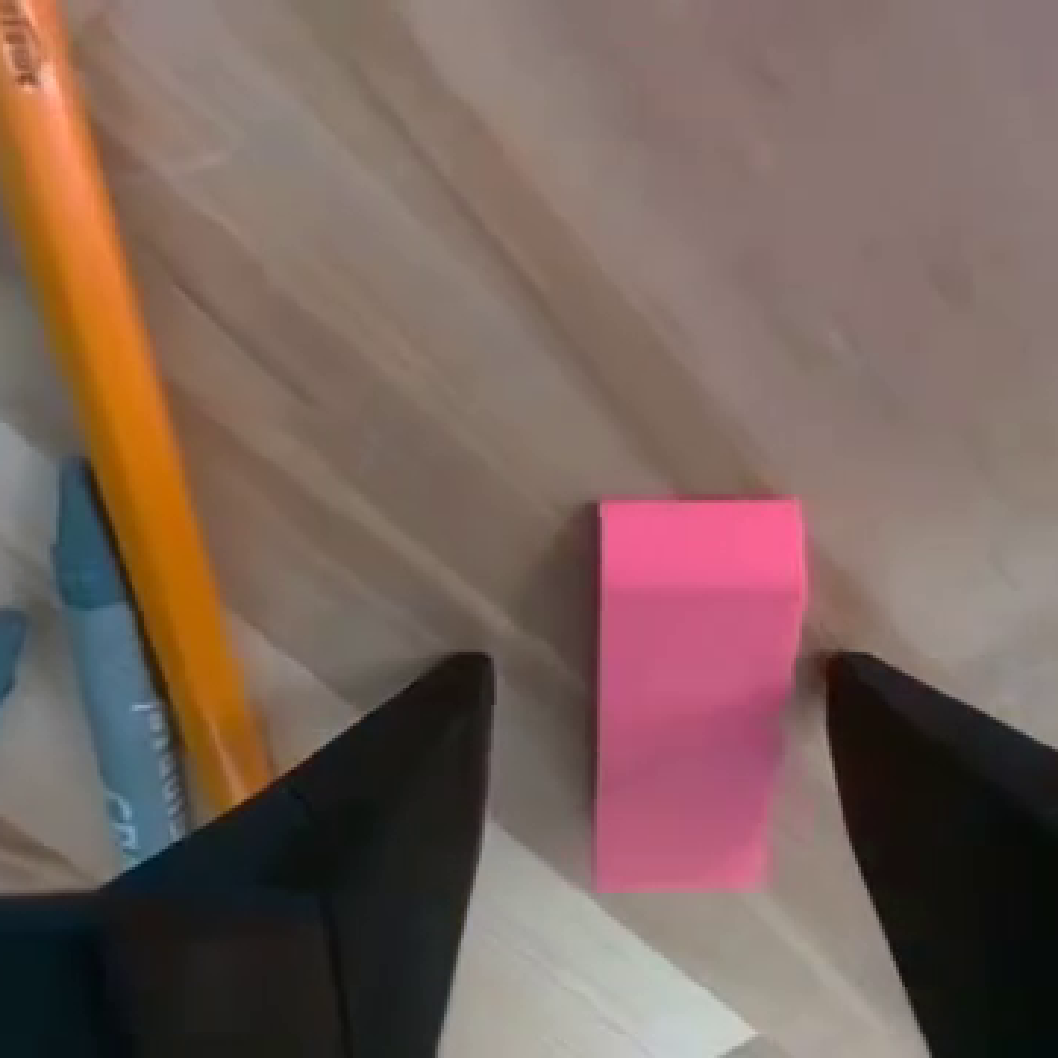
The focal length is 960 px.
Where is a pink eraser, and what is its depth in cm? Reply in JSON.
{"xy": [697, 733], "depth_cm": 10.6}
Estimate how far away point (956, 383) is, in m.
0.093
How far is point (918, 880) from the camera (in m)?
0.084
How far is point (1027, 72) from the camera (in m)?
0.081
